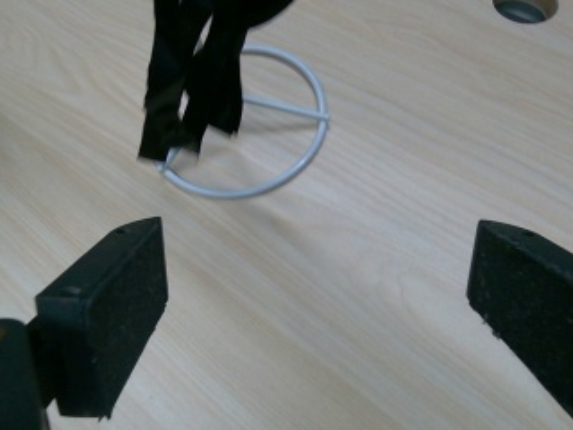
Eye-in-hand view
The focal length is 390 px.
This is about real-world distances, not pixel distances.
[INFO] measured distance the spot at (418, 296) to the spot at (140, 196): 0.196 m
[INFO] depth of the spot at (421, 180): 0.261 m
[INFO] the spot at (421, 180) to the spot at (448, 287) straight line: 0.073 m
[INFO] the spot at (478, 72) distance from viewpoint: 0.292 m
